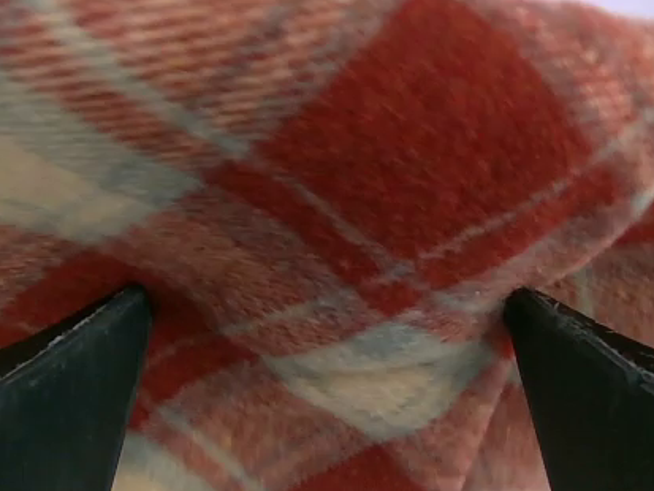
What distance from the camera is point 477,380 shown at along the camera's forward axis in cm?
14.6

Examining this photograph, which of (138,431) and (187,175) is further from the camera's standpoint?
(138,431)

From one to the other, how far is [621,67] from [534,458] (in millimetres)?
101

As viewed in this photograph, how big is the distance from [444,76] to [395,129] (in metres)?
0.013

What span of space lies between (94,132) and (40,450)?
0.183 feet

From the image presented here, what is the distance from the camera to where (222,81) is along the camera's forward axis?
0.359ft

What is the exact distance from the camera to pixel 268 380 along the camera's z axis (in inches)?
5.84

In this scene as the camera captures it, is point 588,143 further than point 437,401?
No

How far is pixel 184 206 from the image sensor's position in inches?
4.89

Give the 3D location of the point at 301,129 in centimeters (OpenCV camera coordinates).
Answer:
(-0.5, -2.2, 11.4)

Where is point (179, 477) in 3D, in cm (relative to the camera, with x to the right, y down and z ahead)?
(-3.7, 5.9, 15.9)

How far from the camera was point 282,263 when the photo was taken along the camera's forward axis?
130 millimetres

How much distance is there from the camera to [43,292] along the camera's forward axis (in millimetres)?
142

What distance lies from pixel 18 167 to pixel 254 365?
0.219 feet

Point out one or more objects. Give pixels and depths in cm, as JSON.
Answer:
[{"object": "skirt", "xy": [355, 159], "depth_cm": 11.6}]

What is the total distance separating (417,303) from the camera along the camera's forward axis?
0.128m

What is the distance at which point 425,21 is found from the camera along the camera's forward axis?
110 mm
